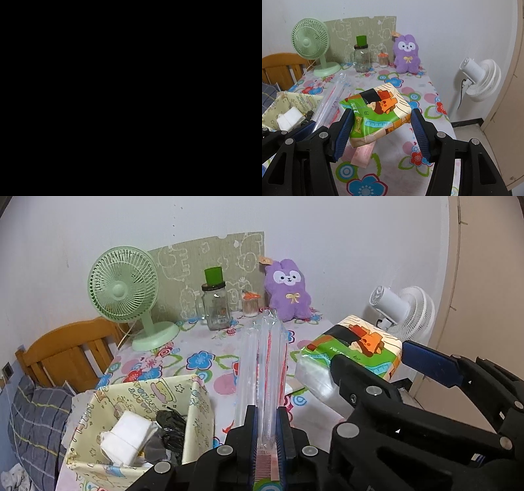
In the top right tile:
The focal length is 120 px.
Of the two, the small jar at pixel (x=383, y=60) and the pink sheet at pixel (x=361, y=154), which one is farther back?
For the small jar at pixel (x=383, y=60) versus the pink sheet at pixel (x=361, y=154), the deeper object is the small jar.
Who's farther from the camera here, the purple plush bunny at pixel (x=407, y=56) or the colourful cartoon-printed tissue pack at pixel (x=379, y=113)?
For the purple plush bunny at pixel (x=407, y=56) versus the colourful cartoon-printed tissue pack at pixel (x=379, y=113), the deeper object is the purple plush bunny.
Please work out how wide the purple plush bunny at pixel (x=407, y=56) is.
The real-world width of the purple plush bunny at pixel (x=407, y=56) is close to 12.8cm.
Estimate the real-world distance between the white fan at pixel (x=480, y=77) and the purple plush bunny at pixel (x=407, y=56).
The direct distance between the white fan at pixel (x=480, y=77) and the purple plush bunny at pixel (x=407, y=56) works out to 46.1cm.
